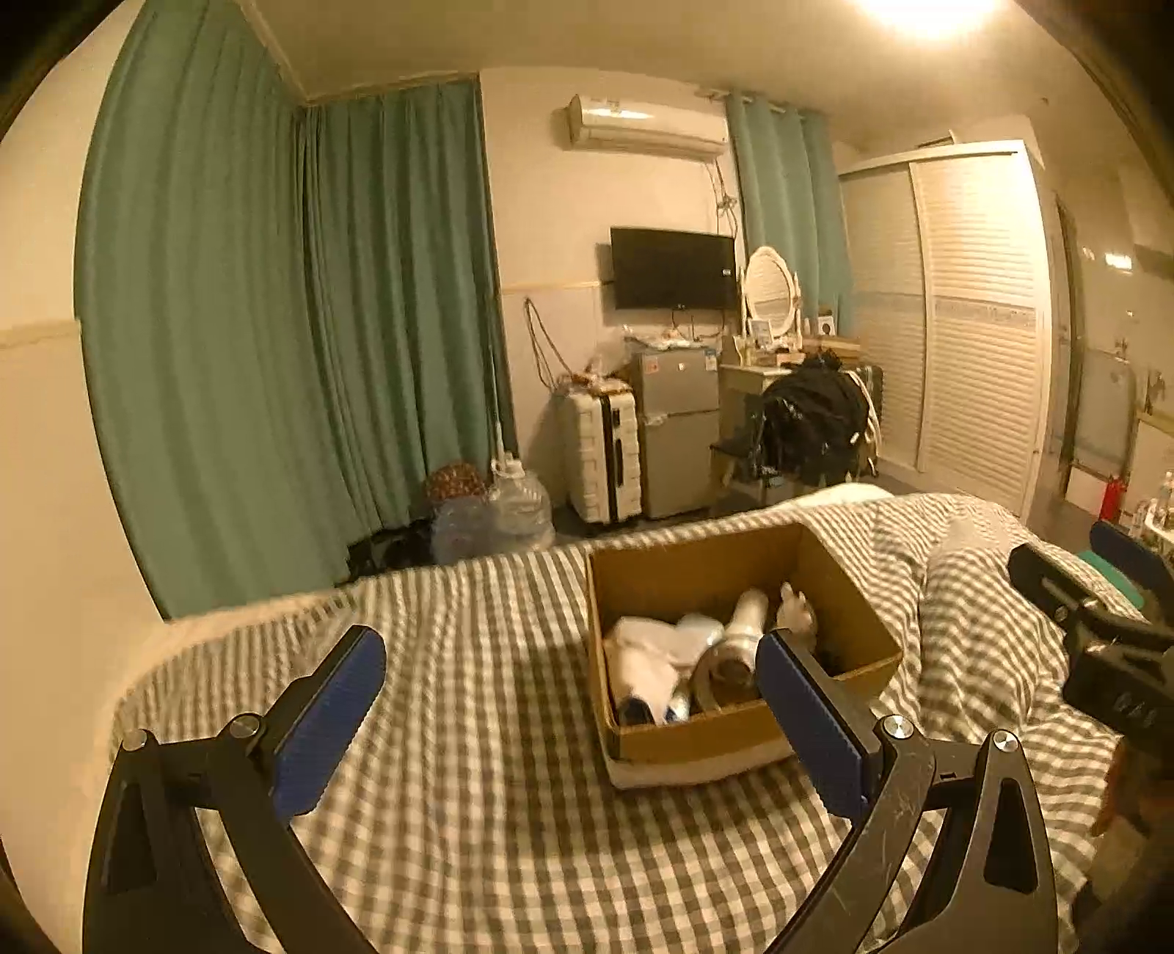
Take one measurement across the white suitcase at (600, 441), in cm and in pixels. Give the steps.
True span ≈ 59.1 cm
Endpoints: (594, 394), (612, 524)
Span in the image = √((612 - 594)² + (524 - 394)²) = 131 px
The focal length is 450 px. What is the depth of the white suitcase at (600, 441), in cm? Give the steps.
Distance = focal length · true span / span in the image = 450 · 59.1 / 131 = 203.0 cm
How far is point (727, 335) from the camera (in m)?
2.23
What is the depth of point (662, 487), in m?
2.07
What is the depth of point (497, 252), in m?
1.92
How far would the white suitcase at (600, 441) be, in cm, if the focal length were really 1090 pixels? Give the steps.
Distance = focal length · true span / span in the image = 1090 · 59.1 / 131 = 491.7 cm
